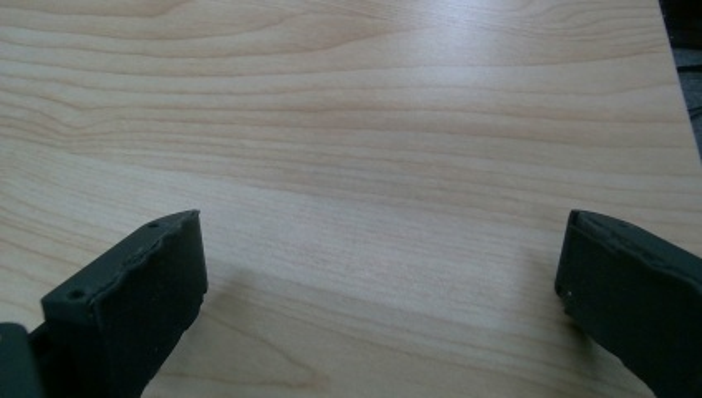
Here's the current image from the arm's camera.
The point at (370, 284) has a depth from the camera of 100 millimetres.
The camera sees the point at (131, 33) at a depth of 152 millimetres.
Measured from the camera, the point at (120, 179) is 118 millimetres away.
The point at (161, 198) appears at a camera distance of 115 millimetres.
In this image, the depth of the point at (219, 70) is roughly 140 millimetres.
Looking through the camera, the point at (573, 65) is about 134 millimetres away.
